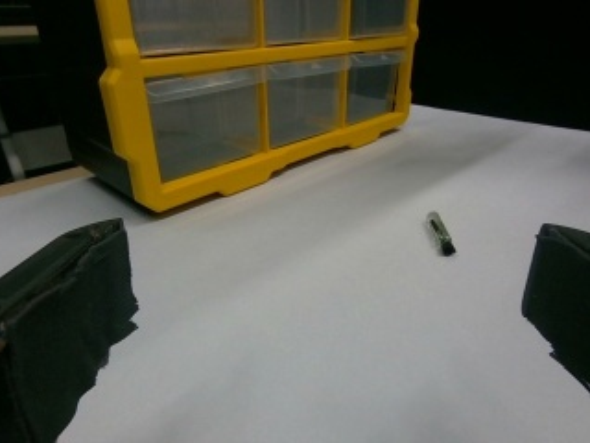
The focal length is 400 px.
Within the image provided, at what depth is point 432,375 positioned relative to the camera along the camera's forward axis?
0.18m

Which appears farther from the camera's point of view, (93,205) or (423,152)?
(423,152)

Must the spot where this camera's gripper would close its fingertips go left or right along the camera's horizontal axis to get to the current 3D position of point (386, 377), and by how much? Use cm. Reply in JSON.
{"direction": "right", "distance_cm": 3.3}

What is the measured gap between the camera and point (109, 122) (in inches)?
11.01

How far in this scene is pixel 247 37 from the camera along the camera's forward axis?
339 mm

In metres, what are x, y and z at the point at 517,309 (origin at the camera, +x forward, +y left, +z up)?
(0.224, -0.124, -0.049)

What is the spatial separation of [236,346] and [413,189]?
9.61 inches

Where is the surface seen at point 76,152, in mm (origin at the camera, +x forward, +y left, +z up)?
(378, 209, 66)

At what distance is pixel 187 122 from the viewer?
1.061 feet

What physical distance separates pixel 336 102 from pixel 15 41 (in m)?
0.96

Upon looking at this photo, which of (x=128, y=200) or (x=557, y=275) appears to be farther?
(x=128, y=200)

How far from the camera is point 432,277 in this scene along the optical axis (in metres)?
0.25

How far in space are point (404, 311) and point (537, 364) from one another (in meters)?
0.07

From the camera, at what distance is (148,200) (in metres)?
0.31

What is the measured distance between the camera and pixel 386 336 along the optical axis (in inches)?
8.08

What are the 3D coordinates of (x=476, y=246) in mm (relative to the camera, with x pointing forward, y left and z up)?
(284, -128, -18)

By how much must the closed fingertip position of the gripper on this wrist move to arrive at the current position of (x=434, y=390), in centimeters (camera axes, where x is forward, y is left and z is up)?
(6.3, -5.3, -6.7)

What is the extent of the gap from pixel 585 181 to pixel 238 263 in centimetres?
34.7

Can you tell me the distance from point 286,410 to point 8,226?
0.28 m

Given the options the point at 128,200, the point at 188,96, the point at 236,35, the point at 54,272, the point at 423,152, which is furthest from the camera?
the point at 423,152

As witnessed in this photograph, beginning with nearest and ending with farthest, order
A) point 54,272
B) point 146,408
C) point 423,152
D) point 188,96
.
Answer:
point 54,272, point 146,408, point 188,96, point 423,152

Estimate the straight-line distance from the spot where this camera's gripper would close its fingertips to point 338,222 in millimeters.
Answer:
206

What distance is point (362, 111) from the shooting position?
495 millimetres

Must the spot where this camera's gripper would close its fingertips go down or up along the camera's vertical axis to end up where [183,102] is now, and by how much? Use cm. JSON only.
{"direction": "up", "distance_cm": 10.2}

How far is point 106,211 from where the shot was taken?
1.104 feet

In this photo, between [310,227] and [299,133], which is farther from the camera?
[299,133]

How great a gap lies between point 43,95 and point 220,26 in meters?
1.32
